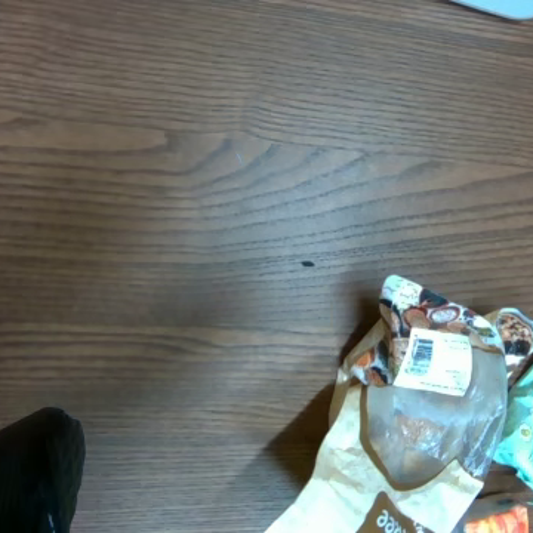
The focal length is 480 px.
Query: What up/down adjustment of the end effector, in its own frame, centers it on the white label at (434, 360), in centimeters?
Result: 10.6 cm down
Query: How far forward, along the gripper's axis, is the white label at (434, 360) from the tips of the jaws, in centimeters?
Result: 16.6 cm
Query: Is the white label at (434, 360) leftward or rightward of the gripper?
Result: right
